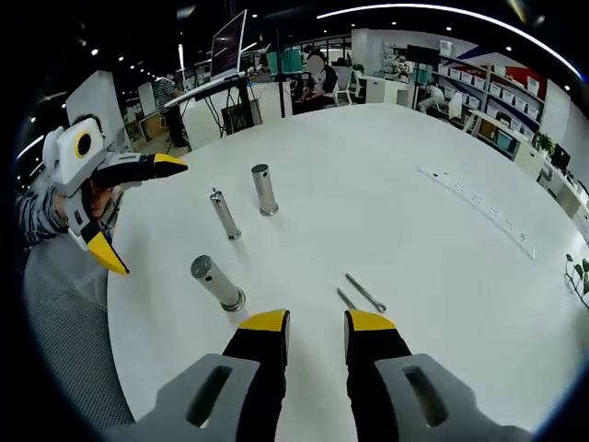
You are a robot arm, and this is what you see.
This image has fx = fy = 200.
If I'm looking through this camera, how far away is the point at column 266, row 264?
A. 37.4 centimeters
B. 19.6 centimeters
B. 19.6 centimeters
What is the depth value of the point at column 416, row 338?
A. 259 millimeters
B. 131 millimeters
B. 131 millimeters
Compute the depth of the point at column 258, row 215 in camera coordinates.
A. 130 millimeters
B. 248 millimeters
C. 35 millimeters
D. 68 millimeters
B. 248 millimeters
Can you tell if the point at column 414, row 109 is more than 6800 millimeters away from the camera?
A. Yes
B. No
B. No
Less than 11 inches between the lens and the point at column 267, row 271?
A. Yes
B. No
A. Yes
